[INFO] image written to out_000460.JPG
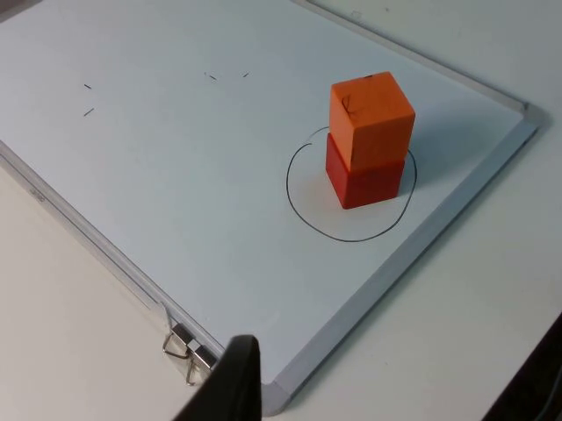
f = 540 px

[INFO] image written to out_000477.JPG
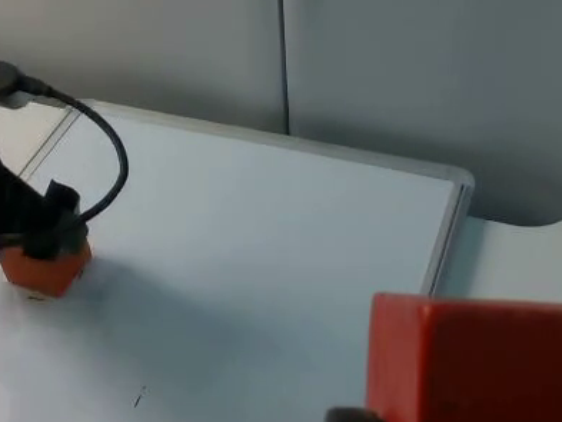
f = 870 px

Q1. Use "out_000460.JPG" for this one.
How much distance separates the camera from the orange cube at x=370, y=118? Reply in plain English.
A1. About 401 mm.

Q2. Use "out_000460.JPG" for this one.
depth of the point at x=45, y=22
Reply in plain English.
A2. That's 672 mm.

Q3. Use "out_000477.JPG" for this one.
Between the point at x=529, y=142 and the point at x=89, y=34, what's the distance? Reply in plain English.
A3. They're about 427 mm apart.

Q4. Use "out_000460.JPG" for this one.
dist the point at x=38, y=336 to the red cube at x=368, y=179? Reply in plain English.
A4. Roughly 295 mm in a straight line.

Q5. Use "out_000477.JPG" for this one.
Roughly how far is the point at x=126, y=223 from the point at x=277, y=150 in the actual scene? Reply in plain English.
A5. It's about 159 mm.

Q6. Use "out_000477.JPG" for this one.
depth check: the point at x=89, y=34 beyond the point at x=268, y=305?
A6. yes

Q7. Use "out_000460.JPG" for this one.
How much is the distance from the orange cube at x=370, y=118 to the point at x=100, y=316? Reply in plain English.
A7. 264 mm

